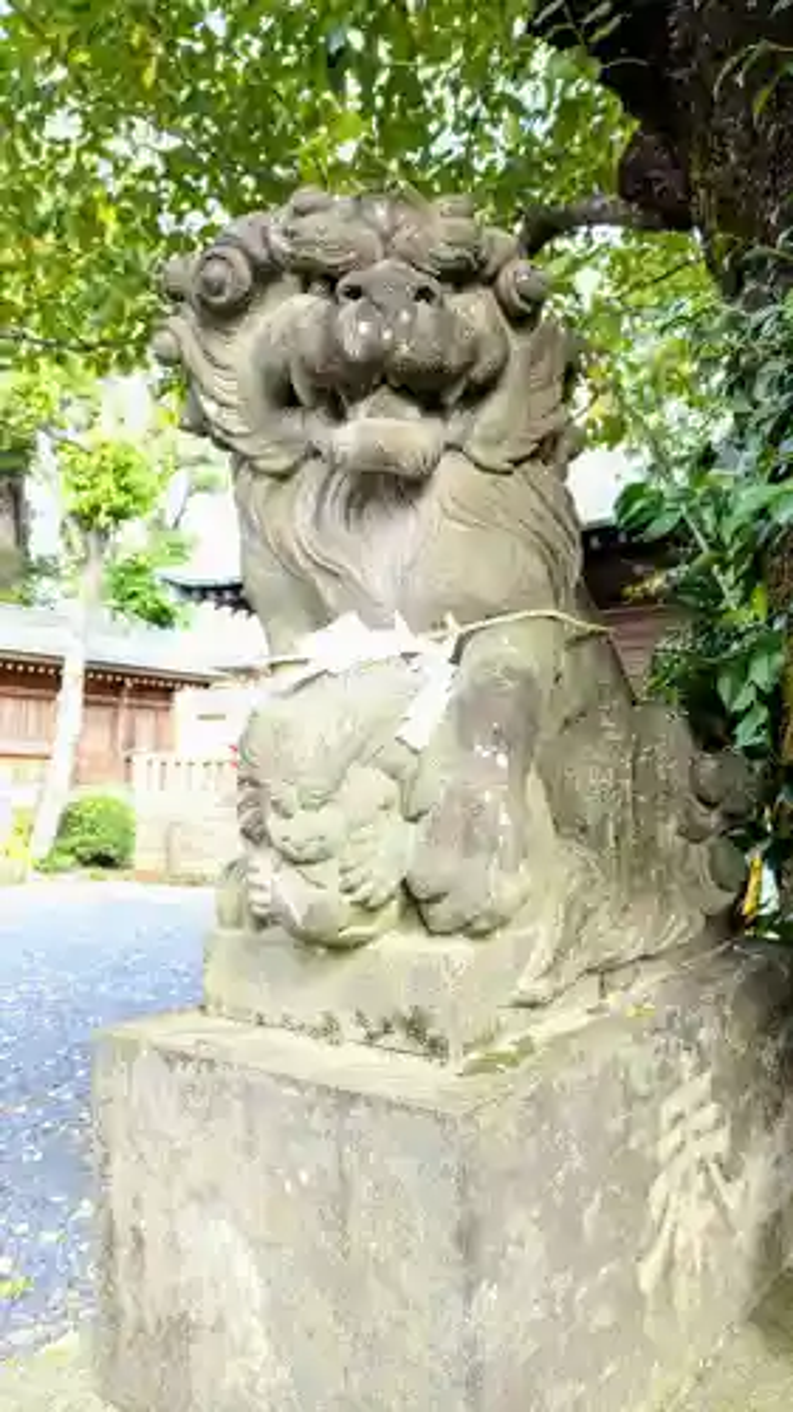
Operator: Before I go further, how long is the stone komainu statue near (x=430, y=535)? Answer in a sentence.
Robot: Measured end to end, the stone komainu statue near (x=430, y=535) is approximately 1.04 m.
Operator: The stone komainu statue near (x=430, y=535) or the tree branch near (x=585, y=218): which one is farther away from the camera? Answer in a sentence.
Robot: As for the stone komainu statue near (x=430, y=535) and the tree branch near (x=585, y=218), the farther away is the tree branch.
Operator: Let me know whether the tree branch near (x=585, y=218) exceeds 0.12 m in width.
Robot: no
